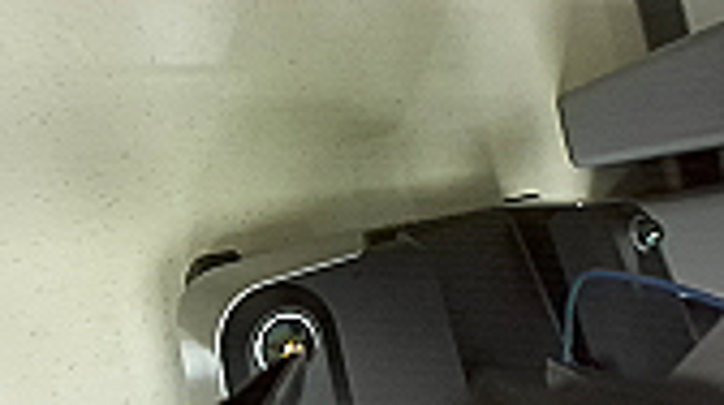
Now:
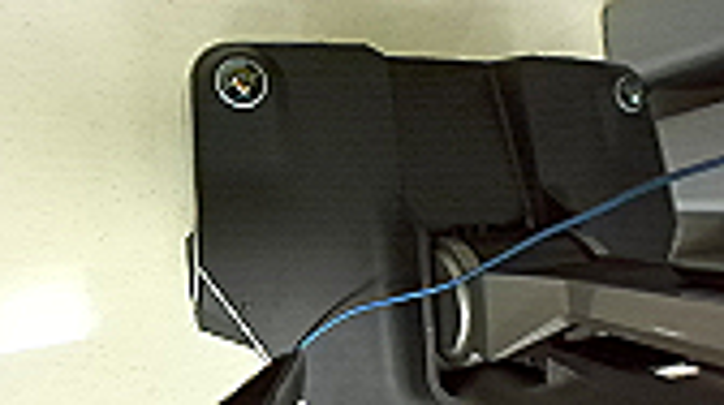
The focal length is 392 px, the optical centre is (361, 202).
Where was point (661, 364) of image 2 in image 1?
out of view
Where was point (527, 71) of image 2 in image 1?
[557, 230]
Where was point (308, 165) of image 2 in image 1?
out of view
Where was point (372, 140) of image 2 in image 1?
[434, 362]
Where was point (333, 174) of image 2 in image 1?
out of view
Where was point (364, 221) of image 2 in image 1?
out of view
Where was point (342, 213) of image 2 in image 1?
out of view
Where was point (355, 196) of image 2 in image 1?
out of view
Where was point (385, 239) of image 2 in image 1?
out of view
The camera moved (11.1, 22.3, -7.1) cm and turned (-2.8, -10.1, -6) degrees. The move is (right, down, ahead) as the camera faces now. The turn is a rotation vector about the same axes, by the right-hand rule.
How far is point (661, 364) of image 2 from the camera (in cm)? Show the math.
In image 1: out of view, so can't triangulate
Depth ≈ 25.8 cm
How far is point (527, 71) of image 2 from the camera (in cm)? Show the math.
In image 1: (557, 230)
Lens distortion: small
Corrected for the turn = (557, 230) rotated by (2.8, 10.1, 6) degrees = (648, 239)
Disparity in y = 239 - 71 = 168 px
Pixels from centre = 239 - 202 = 37 px
Depth = (focal length · move down - pixels from centre · move ahead) / disparity = (392 · 22.3 - 37 · (-7.1)) / 168 = (8741.6 - (-262.7)) / 168 = 9004.3 / 168 = 53.6 cm
